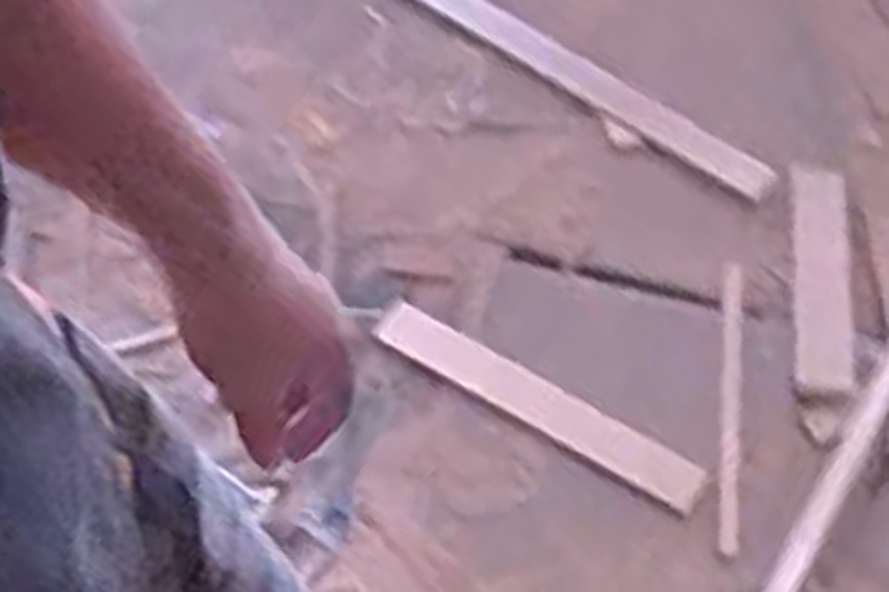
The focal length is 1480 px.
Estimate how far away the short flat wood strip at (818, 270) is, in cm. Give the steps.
Endpoints: (820, 168), (827, 404)
Physical size ~ 26.1 cm
Apparent size = sqrt((827 - 820)**2 + (404 - 168)**2) = 236 px
Distance = focal length * physical size / apparent size = 1480 * 26.1 / 236 = 163.7 cm
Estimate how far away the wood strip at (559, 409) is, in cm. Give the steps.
Endpoints: (377, 317), (700, 497)
Physical size ~ 38.4 cm
Apparent size = sqrt((700 - 377)**2 + (497 - 317)**2) = 370 px
Distance = focal length * physical size / apparent size = 1480 * 38.4 / 370 = 153.6 cm
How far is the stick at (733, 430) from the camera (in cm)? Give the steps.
Endpoints: (734, 264), (727, 561)
Physical size ~ 31.0 cm
Apparent size = sqrt((734 - 727)**2 + (561 - 264)**2) = 297 px
Distance = focal length * physical size / apparent size = 1480 * 31.0 / 297 = 154.5 cm
